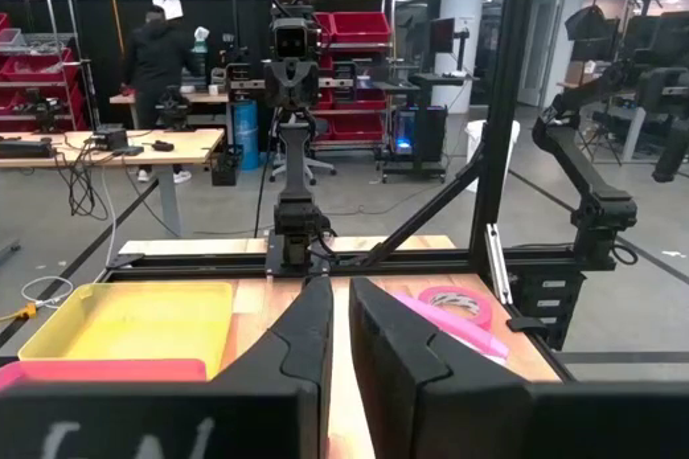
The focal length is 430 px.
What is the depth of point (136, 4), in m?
3.92
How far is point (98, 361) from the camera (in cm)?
52.5
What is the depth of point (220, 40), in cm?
396.6
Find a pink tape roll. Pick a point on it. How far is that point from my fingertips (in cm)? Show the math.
Where the fingertips would meet: at (343, 300), depth ≈ 11.0 cm
Pink tape roll: at (434, 294), depth ≈ 76.2 cm
Ahead = object depth − fingertip depth = 76.2 − 11.0 = 65.2 cm
Right of the fingertips ≈ 22.3 cm
Down from the fingertips ≈ 10.4 cm
Distance = √(ahead² + right² + down²) = √(65.2² + 22.3² + 10.4²) = 69.7 cm
